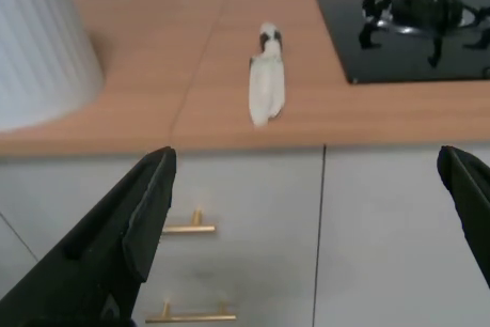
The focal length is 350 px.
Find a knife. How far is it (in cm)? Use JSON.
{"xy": [266, 77], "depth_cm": 40.4}
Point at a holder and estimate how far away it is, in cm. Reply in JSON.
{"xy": [13, 47], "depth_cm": 31.1}
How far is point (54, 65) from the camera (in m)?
0.346
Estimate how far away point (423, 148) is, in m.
0.378
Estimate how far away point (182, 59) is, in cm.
48.4
